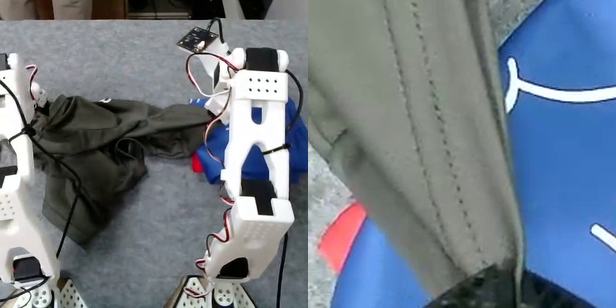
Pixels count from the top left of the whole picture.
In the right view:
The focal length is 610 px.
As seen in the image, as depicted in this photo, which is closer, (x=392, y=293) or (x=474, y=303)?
(x=474, y=303)

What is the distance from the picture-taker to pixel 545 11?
174 millimetres

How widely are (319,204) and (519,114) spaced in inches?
3.46

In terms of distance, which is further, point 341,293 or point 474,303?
point 341,293

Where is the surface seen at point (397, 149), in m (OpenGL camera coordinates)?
(-0.017, 0.001, -0.165)

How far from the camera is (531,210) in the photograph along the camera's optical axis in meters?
0.181

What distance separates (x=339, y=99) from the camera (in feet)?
0.565

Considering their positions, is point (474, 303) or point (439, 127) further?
point (439, 127)

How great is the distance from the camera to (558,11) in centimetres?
17.2

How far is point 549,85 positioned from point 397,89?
1.65 inches

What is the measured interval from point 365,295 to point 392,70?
2.49 inches

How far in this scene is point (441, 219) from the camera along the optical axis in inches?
6.30

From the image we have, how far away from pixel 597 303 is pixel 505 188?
55 mm

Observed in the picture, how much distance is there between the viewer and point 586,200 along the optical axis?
182 millimetres

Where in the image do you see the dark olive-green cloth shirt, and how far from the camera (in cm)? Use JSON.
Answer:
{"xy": [384, 66], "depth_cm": 17.0}

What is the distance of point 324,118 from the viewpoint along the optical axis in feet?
0.604

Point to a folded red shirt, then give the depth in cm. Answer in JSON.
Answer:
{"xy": [339, 238], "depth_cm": 20.2}

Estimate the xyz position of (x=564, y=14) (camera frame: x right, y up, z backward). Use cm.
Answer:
(2.8, 3.9, -17.2)

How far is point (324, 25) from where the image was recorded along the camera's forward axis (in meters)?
0.176
